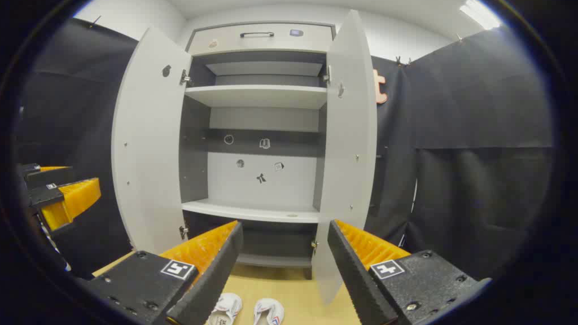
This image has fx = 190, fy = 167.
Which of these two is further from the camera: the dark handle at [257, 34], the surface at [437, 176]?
The surface at [437, 176].

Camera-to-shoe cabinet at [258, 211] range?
About 607 mm from the camera.

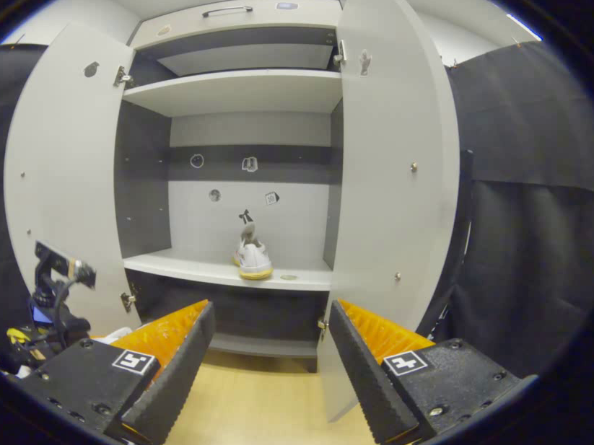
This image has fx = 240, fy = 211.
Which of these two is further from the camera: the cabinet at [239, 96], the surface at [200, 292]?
The surface at [200, 292].

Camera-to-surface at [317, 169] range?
About 659 mm from the camera.

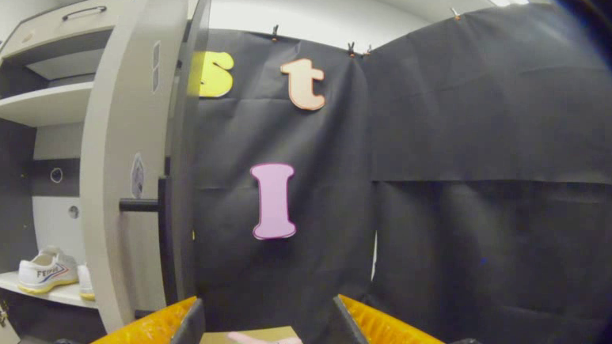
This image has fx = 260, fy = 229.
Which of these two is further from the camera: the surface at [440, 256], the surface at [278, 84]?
The surface at [278, 84].

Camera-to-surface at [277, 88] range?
About 1024 mm from the camera.

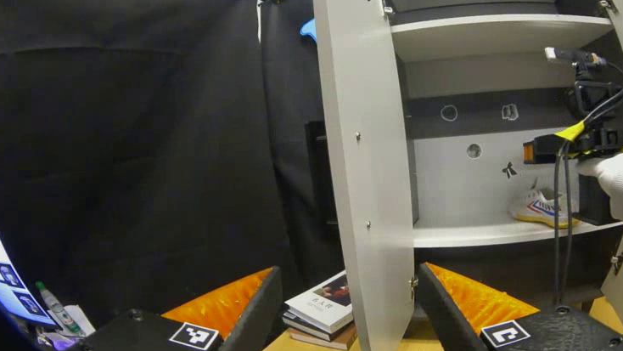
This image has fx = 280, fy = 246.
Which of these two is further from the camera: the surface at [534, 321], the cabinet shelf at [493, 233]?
The cabinet shelf at [493, 233].

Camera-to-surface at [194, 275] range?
About 788 mm from the camera.

